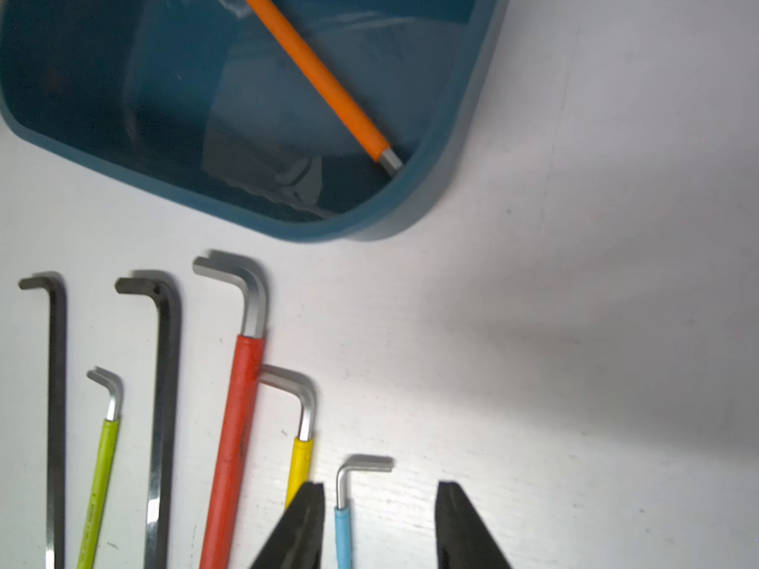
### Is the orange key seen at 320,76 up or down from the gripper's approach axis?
up

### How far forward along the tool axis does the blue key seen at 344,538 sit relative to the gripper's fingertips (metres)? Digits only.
0.045

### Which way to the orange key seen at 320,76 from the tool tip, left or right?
left

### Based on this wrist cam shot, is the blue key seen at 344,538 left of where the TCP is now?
Yes.

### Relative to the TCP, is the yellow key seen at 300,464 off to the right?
No.

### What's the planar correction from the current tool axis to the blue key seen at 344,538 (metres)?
left: 0.014, then down: 0.088

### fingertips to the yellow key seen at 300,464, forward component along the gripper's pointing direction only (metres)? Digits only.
0.064

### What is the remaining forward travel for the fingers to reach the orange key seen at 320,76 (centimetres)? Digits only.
13.9

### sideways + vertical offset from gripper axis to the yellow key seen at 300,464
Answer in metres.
left: 0.037, then down: 0.062

